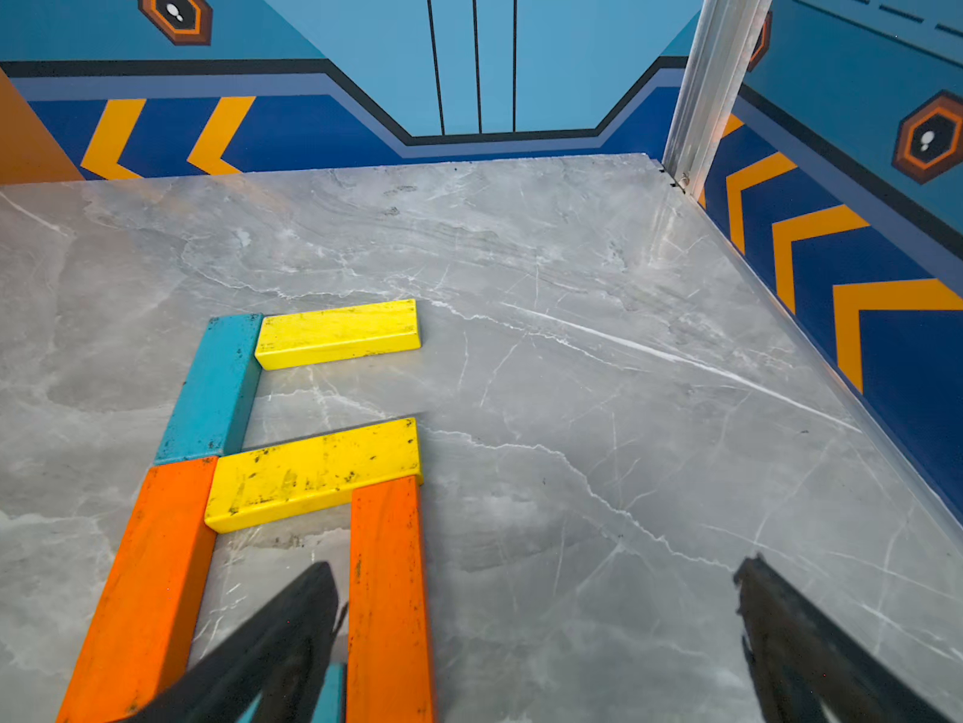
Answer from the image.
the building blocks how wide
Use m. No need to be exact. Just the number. 0.03
